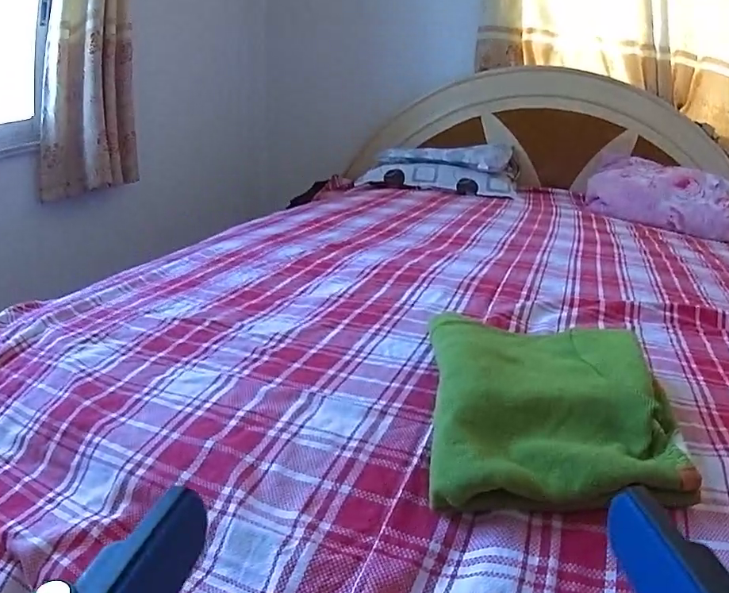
What depth does the camera see point x=223, y=253 at?
=> roughly 0.95m
depth from camera for point x=342, y=131
=> roughly 2.24m
Distance of point x=150, y=132 from the lens?
=> roughly 1.68m
Give me the range from the camera to point x=446, y=471.
=> roughly 0.31m
depth from camera for point x=6, y=389
=> roughly 0.47m
which is deeper point x=143, y=31 or point x=545, y=125
=> point x=545, y=125
Based on this photo, what's the distance between point x=446, y=471 and point x=143, y=31?
=> roughly 1.90m
